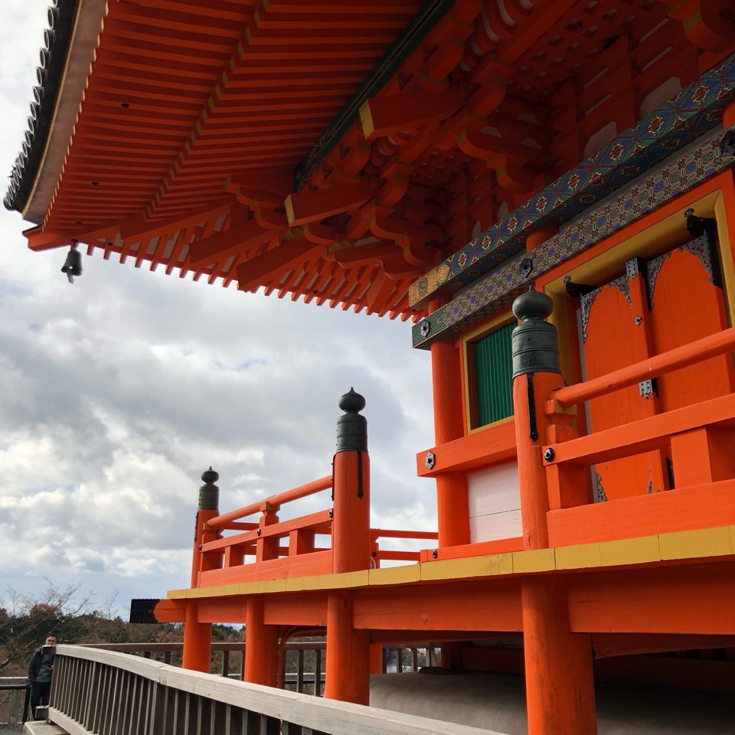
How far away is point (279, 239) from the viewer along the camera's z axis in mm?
7473

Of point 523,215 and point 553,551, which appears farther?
point 523,215

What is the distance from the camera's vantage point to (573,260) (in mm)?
5094

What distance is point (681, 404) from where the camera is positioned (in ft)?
14.3

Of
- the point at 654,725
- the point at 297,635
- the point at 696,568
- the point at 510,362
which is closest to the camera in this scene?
the point at 696,568

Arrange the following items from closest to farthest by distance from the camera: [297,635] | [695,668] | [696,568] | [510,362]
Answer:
[696,568]
[695,668]
[510,362]
[297,635]

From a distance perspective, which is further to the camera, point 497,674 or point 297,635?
point 297,635

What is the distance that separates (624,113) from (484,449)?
254cm

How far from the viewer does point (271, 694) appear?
8.08 feet

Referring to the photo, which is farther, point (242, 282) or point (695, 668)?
point (242, 282)

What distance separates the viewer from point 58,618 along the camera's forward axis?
24438 mm

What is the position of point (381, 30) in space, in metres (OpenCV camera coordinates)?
(0.10, -2.30, 4.94)

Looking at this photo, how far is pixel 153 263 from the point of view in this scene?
318 inches

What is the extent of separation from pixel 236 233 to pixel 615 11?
12.8ft

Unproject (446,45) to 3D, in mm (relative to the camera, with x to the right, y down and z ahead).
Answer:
(512, -2080, 4684)

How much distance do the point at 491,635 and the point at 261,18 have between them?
4.88m

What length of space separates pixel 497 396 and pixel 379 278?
2.90 meters

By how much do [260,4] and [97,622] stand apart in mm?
25989

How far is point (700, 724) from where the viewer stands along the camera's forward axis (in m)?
3.82

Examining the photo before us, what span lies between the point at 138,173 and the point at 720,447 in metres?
5.34

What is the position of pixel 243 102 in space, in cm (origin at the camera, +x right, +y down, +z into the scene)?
(-93, -197, 540)

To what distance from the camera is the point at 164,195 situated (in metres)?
6.66

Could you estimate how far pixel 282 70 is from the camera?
5094mm
